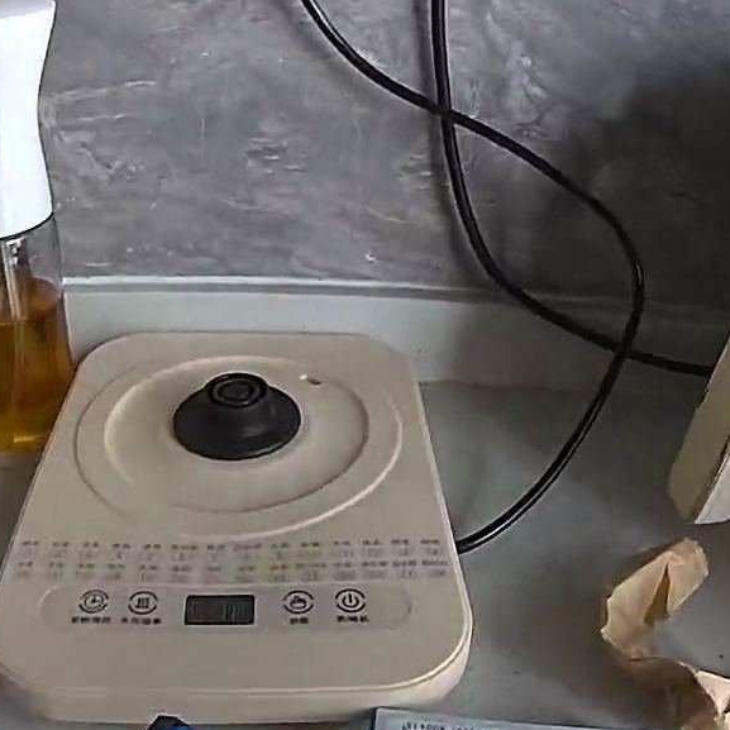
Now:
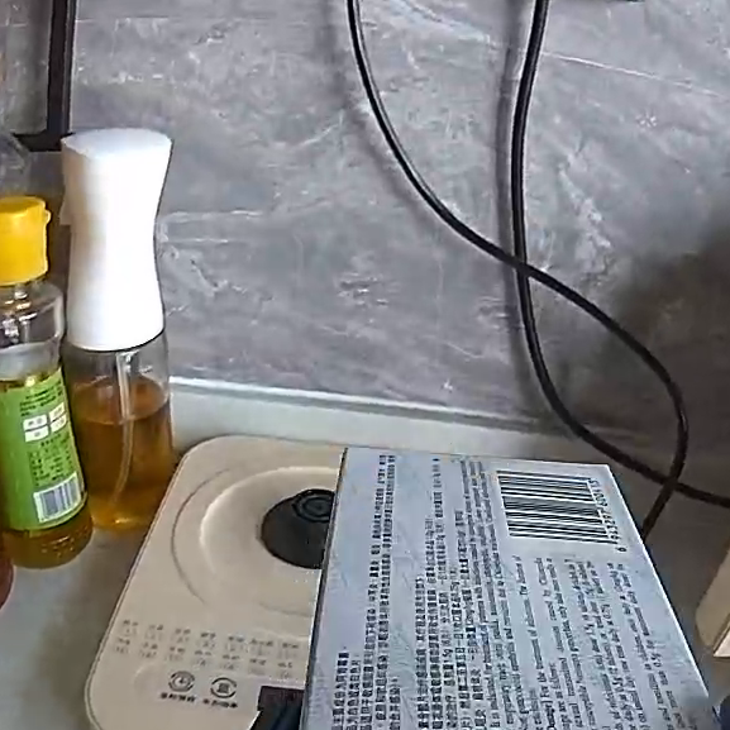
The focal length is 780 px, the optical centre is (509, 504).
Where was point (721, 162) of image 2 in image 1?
[659, 3]
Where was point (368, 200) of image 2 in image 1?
[276, 57]
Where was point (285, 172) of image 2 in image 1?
[183, 35]
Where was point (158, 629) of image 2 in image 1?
[64, 546]
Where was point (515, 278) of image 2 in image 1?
[440, 132]
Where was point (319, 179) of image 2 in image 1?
[220, 38]
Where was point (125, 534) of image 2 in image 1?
[25, 453]
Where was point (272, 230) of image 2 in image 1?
[171, 100]
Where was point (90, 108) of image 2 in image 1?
out of view
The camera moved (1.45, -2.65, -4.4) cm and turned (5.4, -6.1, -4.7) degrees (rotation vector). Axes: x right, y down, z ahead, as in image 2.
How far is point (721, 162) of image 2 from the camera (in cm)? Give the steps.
In image 1: (659, 3)
Lens distortion: too large to triangulate
Depth: about 38.1 cm
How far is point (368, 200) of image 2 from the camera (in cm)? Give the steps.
In image 1: (276, 57)
Lens distortion: too large to triangulate
Depth: about 38.3 cm
